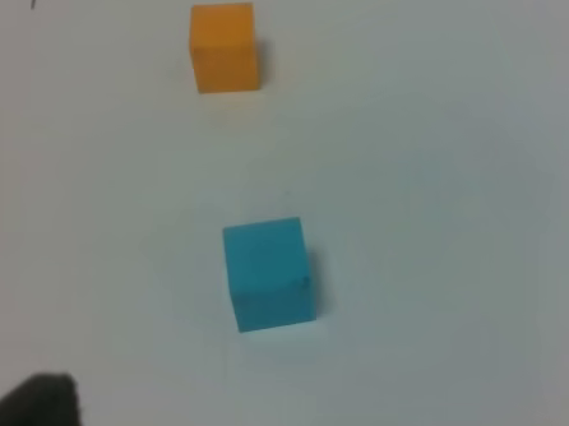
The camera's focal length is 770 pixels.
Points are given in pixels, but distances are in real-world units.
Length of the straight line joining point column 266, row 304 and point column 554, row 305? -> 151 mm
Looking at this photo, would you say point column 554, row 305 is nearer to the camera than point column 125, row 49? (Y/N) -> Y
Need the closer of point column 61, row 89 and point column 19, row 293 to the camera. -> point column 19, row 293
Let me know the depth of point column 266, row 304. -> 372 mm
What's the distance from my viewpoint to point column 209, row 251? -> 428 mm
Camera distance of point column 401, row 202? -> 445 mm
If you stretched a string from point column 61, row 89 straight to point column 125, row 49, how long would it be? -> 54 mm
